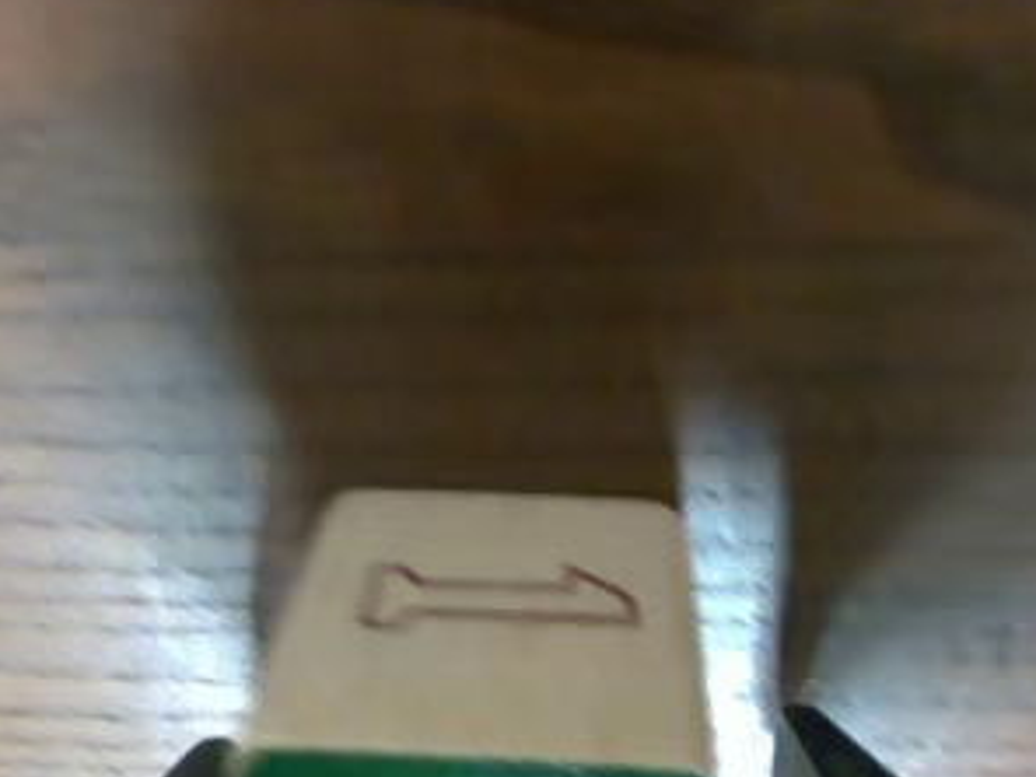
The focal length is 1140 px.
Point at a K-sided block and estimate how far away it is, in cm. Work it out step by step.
Position in the image: (481, 740)
Opposite edges: (250, 768), (708, 768)
Size in the image = 708 - 250 = 458 px
True size: about 2.9 cm
Depth = focal length * true size / size in the image = 1140 * 2.9 / 458 = 7.2 cm
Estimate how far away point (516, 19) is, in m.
0.078
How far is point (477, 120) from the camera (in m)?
0.081
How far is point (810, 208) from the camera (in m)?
0.082
